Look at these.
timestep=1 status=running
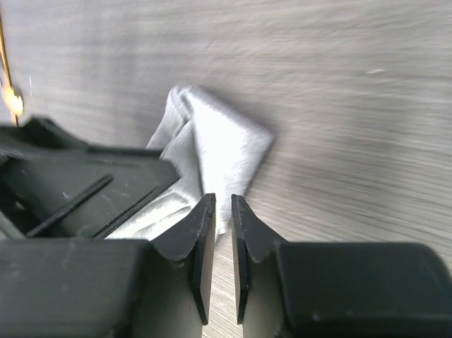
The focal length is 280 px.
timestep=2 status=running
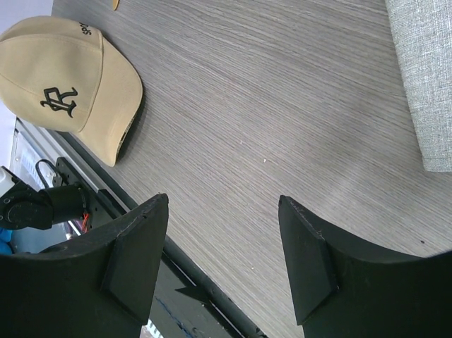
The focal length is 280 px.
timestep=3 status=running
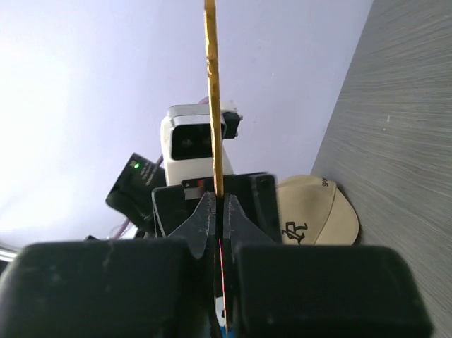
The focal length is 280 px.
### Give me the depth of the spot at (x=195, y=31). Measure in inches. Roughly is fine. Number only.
27

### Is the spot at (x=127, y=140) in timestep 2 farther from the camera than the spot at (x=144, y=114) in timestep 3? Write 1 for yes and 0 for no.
0

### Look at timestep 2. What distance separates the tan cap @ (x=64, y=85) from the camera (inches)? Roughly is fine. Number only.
15

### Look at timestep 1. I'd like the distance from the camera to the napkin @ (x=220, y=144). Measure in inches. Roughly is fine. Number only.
8

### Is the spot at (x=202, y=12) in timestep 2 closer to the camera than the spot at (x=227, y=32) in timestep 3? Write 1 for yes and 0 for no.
1

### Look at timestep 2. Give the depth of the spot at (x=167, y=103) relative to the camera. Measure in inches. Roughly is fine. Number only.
14

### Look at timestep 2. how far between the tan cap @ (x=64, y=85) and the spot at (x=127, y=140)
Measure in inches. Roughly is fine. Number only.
4

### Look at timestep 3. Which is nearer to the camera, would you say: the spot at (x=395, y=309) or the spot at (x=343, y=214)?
spot at (x=395, y=309)

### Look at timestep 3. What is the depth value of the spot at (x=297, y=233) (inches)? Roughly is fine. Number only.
20

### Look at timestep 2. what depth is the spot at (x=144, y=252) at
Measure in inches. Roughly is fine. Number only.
4

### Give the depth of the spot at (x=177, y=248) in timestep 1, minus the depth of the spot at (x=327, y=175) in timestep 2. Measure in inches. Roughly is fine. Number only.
-7

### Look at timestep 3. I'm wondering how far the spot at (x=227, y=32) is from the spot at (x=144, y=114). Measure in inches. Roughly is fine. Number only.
12

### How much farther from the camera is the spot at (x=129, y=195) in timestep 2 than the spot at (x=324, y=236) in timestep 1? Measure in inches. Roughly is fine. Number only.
10

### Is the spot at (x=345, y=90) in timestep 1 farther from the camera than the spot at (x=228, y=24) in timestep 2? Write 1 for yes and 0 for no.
0

